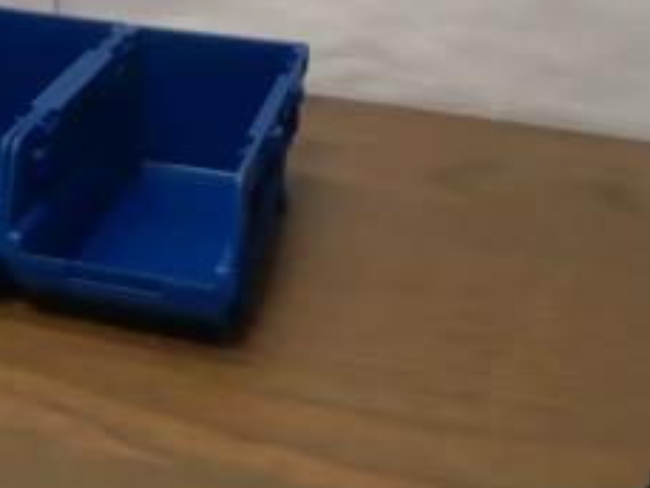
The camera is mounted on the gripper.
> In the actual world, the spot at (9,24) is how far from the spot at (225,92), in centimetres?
Roughly 12.6 centimetres in a straight line.
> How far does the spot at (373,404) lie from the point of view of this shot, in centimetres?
37.4 centimetres from the camera.
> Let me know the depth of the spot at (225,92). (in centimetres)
Somewhere near 48.4 centimetres.
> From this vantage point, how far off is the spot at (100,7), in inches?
The depth is 23.5 inches.
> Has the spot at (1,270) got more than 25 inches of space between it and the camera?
No.
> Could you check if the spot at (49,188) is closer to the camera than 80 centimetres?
Yes.
